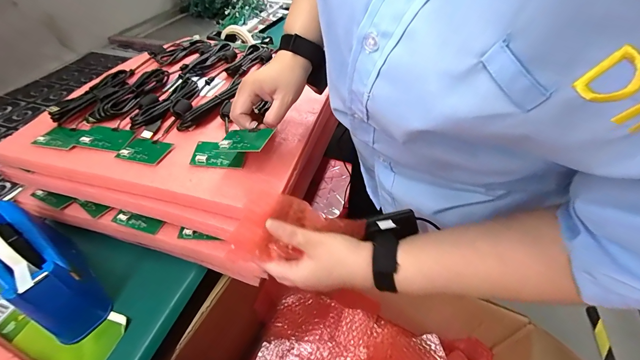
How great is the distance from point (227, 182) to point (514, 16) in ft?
1.071

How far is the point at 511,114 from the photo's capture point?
0.148m

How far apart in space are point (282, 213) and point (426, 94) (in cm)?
21.2

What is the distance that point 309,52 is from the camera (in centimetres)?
38.3

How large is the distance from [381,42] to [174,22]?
1.226m

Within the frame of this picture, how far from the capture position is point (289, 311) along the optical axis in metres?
0.630

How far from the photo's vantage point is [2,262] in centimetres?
33.7

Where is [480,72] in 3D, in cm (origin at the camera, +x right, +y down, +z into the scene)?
(8.5, -5.7, 15.2)

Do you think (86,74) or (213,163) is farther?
(86,74)

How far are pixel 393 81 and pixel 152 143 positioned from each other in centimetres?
36.4

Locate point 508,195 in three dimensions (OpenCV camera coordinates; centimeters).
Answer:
(21.7, 1.8, 33.0)

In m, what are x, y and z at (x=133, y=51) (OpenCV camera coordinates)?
(-0.598, -0.411, 0.915)

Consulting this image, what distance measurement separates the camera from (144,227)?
1.328 ft

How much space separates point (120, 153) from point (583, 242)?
0.514m

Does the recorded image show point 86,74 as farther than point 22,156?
Yes

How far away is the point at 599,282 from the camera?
20.9 centimetres

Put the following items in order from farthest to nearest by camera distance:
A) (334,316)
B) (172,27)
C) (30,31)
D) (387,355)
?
(172,27) → (30,31) → (334,316) → (387,355)

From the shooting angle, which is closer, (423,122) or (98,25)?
(423,122)

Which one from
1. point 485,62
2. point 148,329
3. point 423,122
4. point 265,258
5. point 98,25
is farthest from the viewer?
point 98,25

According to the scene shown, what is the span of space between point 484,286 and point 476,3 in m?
0.237

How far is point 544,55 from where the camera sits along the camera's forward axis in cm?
13.0

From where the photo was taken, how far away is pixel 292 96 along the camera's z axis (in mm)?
372

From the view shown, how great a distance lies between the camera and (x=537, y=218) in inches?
10.13
